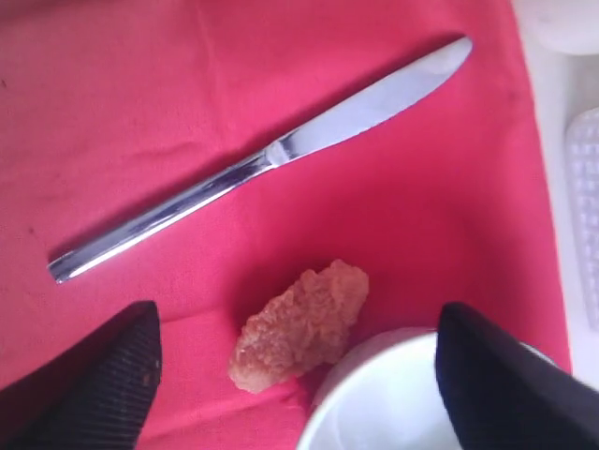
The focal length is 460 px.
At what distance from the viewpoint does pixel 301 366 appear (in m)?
0.196

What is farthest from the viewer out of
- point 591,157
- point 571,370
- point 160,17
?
point 571,370

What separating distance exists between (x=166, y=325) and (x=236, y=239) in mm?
103

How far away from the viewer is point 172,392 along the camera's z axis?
21.4 centimetres

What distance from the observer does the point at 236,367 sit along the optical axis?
19.4 cm

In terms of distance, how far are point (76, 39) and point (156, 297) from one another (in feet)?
0.370

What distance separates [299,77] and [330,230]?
2.75 inches

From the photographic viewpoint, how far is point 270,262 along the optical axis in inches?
8.34

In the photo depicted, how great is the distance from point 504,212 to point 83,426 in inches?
8.00

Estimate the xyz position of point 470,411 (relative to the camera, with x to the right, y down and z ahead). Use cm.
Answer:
(3.4, 4.0, 9.1)

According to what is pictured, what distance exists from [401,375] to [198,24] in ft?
0.605

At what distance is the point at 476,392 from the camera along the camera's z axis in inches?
3.48

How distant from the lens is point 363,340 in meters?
0.220

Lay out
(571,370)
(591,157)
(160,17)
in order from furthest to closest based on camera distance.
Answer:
(571,370) > (591,157) > (160,17)

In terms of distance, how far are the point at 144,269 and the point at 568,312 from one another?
215 mm

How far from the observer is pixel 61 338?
0.669 feet

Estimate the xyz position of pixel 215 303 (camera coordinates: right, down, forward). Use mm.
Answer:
(-37, 44, 211)

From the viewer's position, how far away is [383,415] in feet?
0.746

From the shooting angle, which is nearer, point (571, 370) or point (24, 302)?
point (24, 302)

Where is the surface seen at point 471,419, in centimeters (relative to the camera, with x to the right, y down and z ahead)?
(3.4, 4.2, 9.1)

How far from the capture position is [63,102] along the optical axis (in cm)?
19.0

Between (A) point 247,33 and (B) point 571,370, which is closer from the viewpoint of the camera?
(A) point 247,33

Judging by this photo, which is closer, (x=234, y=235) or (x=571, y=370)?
(x=234, y=235)
